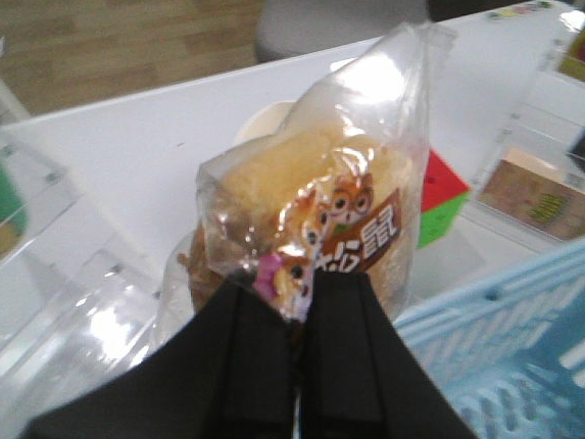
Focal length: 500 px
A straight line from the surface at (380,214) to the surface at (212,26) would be 217.7 cm long.
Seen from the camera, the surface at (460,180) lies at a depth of 51.6 cm.
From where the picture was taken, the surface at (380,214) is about 12.8 cm away.
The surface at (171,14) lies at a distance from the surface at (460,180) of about 195.7 cm.
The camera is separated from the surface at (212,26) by 211.0 cm.
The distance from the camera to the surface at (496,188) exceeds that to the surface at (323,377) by 49.6 cm.
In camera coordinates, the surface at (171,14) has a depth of 213.8 cm.
